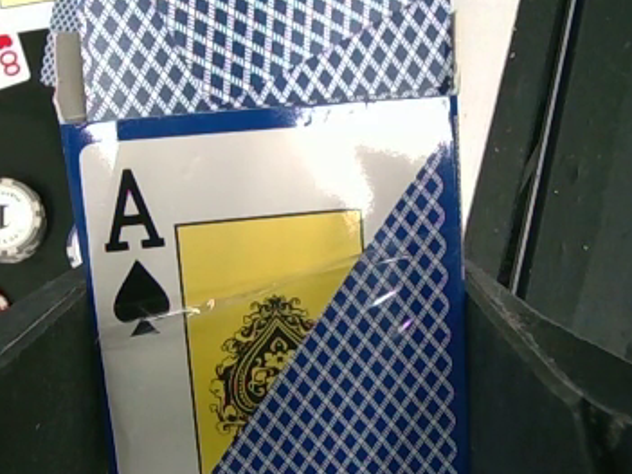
Q1. Distance of the surface at (443, 438) from the lens?
A1. Approximately 0.126m.

Q2. closer to camera: the surface at (535, 118) or the surface at (508, 309)?
A2. The surface at (508, 309) is the nearer one.

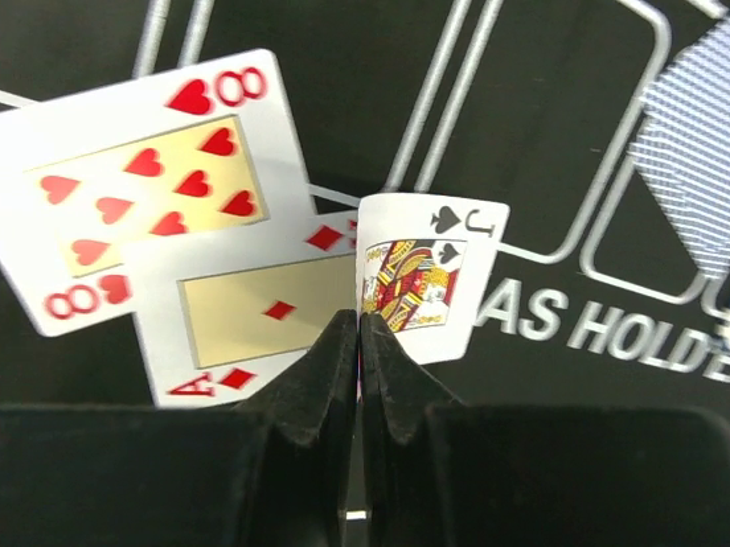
Q3. Distance of the surface at (316, 280) from the lens?
A3. Approximately 0.173m.

Q4. closer to camera: the surface at (304, 194) or the surface at (516, 316)?
A4. The surface at (304, 194) is the nearer one.

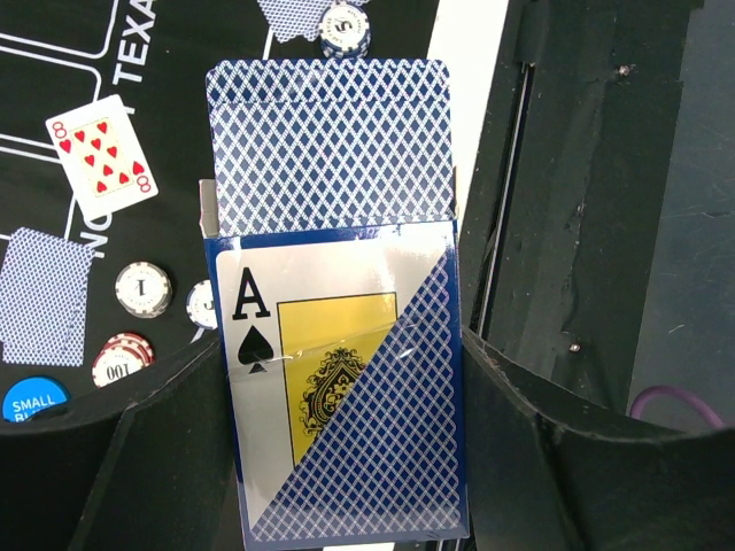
Q5. Distance of the surface at (682, 170) from the lens?
A5. Approximately 0.390m.

Q6. closer to camera: the surface at (442, 84) or the surface at (32, 191)?
A6. The surface at (442, 84) is the nearer one.

